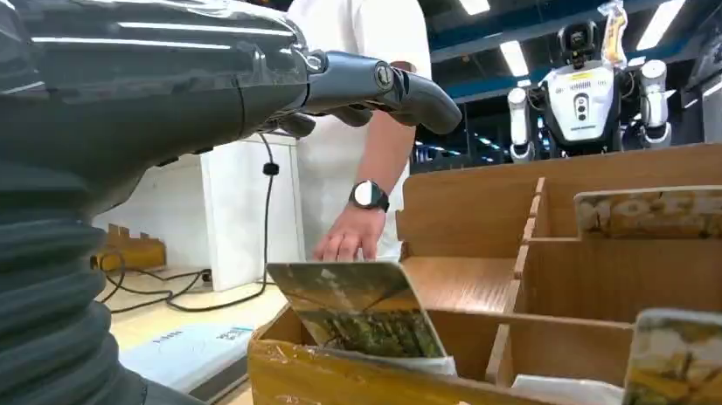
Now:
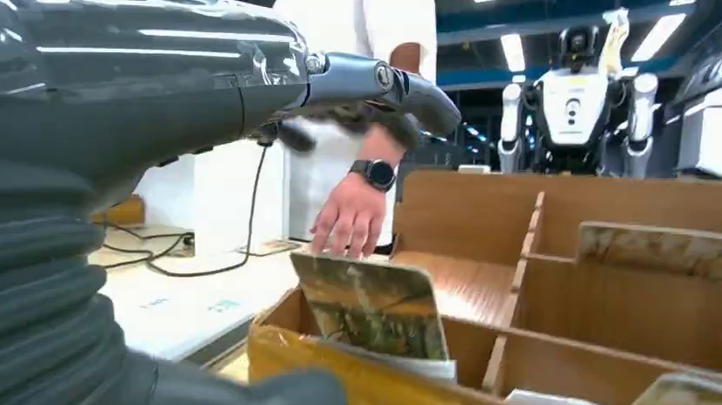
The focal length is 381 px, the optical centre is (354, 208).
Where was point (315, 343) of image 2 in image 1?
[311, 352]
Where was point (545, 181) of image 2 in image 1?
[544, 166]
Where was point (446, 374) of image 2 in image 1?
[446, 369]
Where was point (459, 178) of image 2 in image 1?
[456, 175]
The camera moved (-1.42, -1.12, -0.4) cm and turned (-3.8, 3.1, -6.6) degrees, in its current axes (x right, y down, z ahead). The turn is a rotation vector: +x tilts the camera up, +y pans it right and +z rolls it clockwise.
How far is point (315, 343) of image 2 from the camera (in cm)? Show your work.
In image 1: (311, 352)
Lens distortion: small
With the camera's turn undone = (311, 352) rotated by (3.8, -3.1, 6.6) degrees = (277, 318)
Parallax in x = 277 - 315 = -38 px
Pixels from centre = 277 - 354 = -77 px
Depth = (focal length * move right - pixels from centre * move ahead) / parallax = (381 * (-1.42) - (-77) * (-0.4)) / (-38) = (-541.02 - 30.8) / (-38) = -571.82 / (-38) = 15.0 cm
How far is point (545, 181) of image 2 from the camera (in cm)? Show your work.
In image 1: (544, 166)
Lens distortion: small
With the camera's turn undone = (544, 166) rotated by (3.8, -3.1, 6.6) degrees = (525, 162)
Parallax in x = 525 - 545 = -20 px
Pixels from centre = 525 - 354 = 171 px
Depth = (focal length * move right - pixels from centre * move ahead) / parallax = (381 * (-1.42) - 171 * (-0.4)) / (-20) = (-541.02 - (-68.4)) / (-20) = -472.62 / (-20) = 23.6 cm
